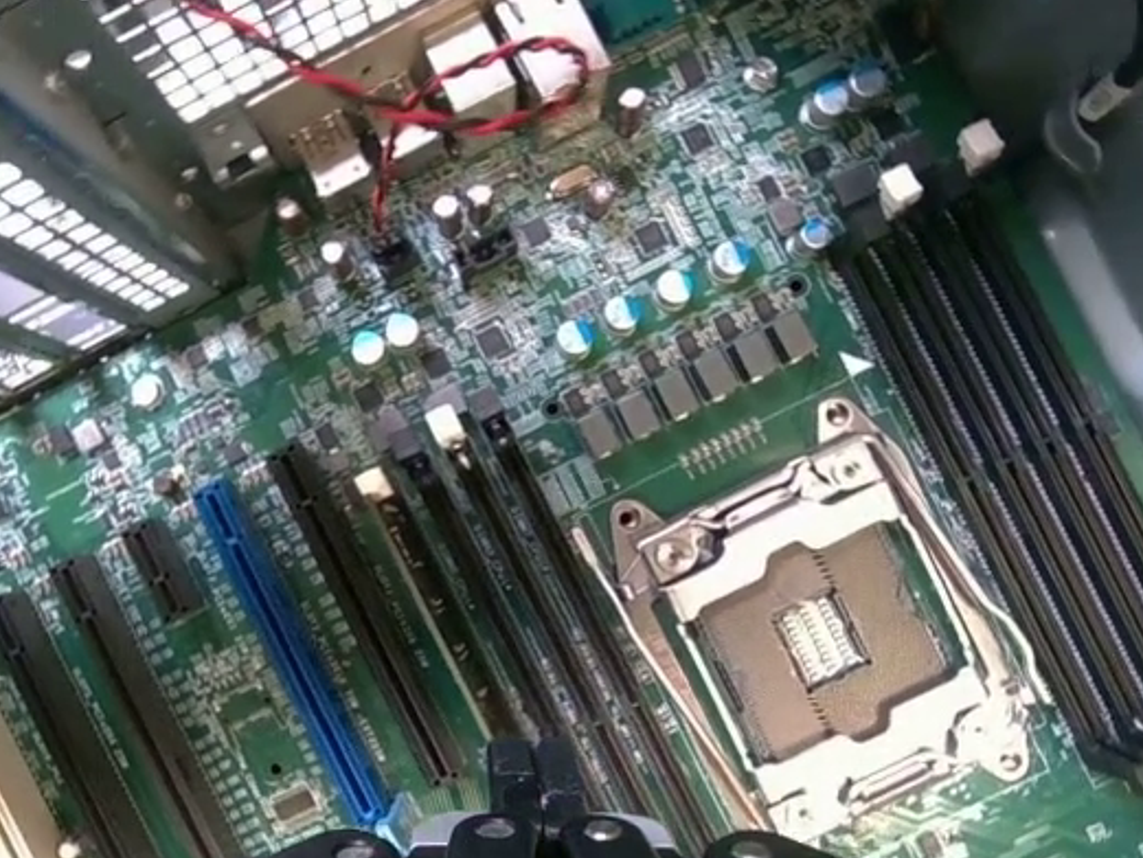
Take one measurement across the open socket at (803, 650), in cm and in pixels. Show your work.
Physical size ≈ 6.8 cm
Endpoints: (715, 708), (960, 549)
Size in the image = √((960 - 715)² + (708 - 549)²) = 292 px
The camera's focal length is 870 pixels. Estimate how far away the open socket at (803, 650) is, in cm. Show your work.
Depth = focal length · physical size / size in the image = 870 · 6.8 / 292 = 20.3 cm
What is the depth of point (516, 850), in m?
0.106
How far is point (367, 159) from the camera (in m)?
0.202
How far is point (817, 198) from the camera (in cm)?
20.8
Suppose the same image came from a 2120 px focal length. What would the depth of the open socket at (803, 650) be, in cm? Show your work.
Depth = focal length · physical size / size in the image = 2120 · 6.8 / 292 = 49.4 cm
